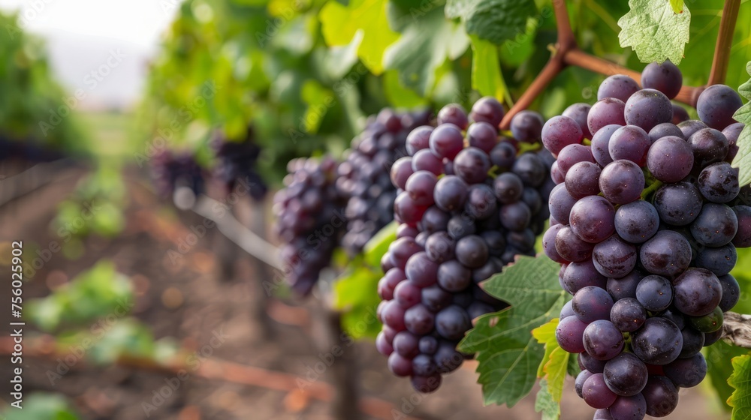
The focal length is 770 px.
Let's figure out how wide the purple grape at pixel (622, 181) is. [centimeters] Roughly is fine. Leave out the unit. 2
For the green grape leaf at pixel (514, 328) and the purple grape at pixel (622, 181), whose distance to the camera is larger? green grape leaf
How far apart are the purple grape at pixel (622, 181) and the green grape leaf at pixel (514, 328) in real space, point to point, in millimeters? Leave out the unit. 132
